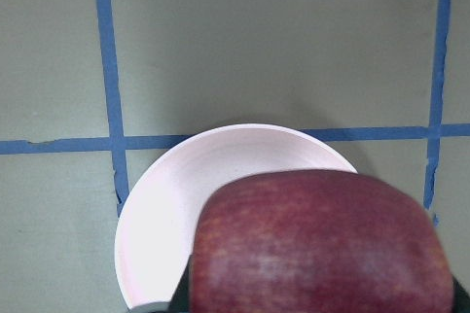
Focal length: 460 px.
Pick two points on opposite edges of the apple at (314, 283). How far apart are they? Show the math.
Real span ≈ 6.8 cm
Edge pixels: (190, 282), (451, 285)
Span in pixels = √((451 - 190)² + (285 - 282)²) = 261 px
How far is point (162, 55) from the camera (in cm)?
32.4
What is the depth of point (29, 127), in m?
0.327
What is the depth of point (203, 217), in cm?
13.3
